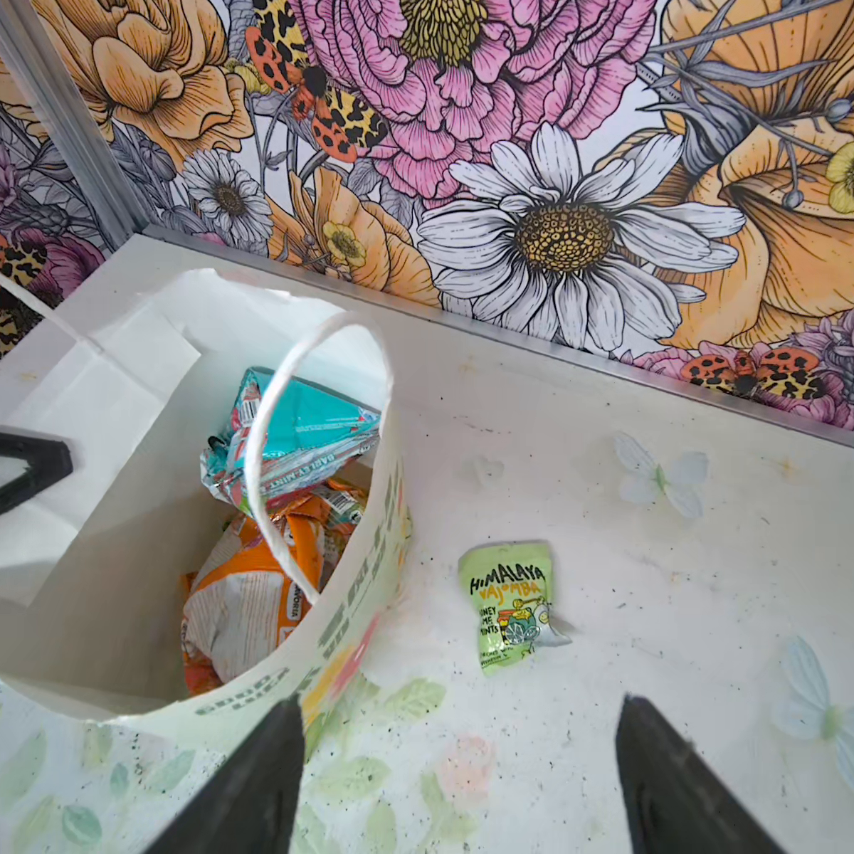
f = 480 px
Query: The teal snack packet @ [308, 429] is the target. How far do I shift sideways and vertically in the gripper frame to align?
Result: 8.6 centimetres left / 2.8 centimetres down.
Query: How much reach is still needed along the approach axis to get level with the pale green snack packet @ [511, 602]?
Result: 26.1 centimetres.
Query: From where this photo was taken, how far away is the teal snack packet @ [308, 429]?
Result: 28.2 centimetres.
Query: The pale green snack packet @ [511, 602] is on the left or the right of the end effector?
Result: Right.
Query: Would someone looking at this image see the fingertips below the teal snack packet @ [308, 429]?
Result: Yes.
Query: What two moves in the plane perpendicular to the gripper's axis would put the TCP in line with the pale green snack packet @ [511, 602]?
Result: 4.9 centimetres right / 21.4 centimetres down.
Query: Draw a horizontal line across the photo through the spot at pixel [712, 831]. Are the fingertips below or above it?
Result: Above.
